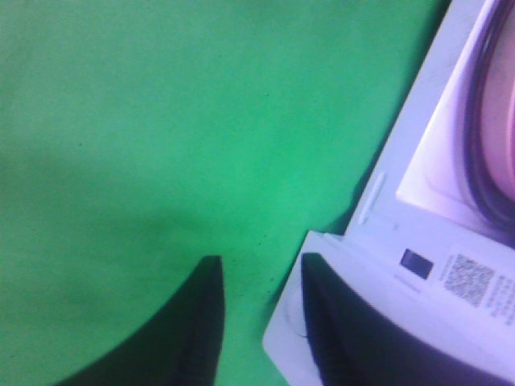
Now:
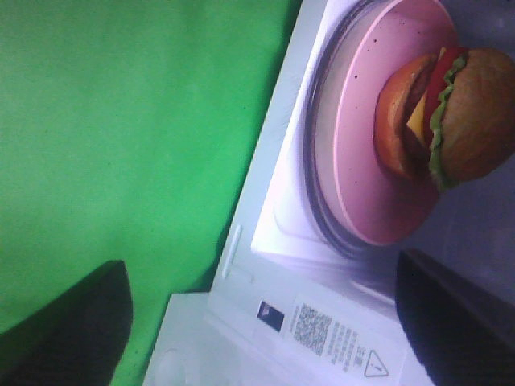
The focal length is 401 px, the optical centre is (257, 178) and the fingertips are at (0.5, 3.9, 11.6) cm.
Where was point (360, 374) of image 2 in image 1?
out of view
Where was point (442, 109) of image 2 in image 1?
out of view
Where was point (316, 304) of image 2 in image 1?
[476, 256]
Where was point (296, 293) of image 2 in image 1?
[450, 244]
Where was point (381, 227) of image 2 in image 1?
out of view
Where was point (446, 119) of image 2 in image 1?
out of view
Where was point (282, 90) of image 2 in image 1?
[450, 30]
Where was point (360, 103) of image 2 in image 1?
out of view
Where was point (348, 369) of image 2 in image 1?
[511, 323]
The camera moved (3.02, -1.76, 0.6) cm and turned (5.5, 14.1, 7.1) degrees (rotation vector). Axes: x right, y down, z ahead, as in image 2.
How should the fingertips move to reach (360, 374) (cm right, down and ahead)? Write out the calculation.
In image 1: out of view, so can't triangulate
Depth by eye ~ 17.6 cm
Right of the camera = (x - centre x) * depth / focal length = (360 - 257) * 17.6 / 401 = 4.5 cm
Down from the camera = (y - centre y) * depth / focal length = (374 - 178) * 17.6 / 401 = 8.6 cm
From the fingertips = (right, down, depth) - fingertips = (4.5, 8.6, 17.6) - (0.5, 3.9, 11.6) = (4.0, 4.7, 6.0) cm
Between the fingers? no
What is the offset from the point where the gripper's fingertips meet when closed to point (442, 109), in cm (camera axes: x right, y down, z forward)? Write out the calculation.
In image 1: out of view, so can't triangulate
Depth by eye ~ 28.8 cm
Right of the camera ~ 13.1 cm
Down from the camera ~ -4.9 cm
From the fingertips = (right, down, depth) - fingertips = (13.1, -4.9, 28.8) - (0.5, 3.9, 11.6) = (12.6, -8.8, 17.2) cm
Between the fingers? no
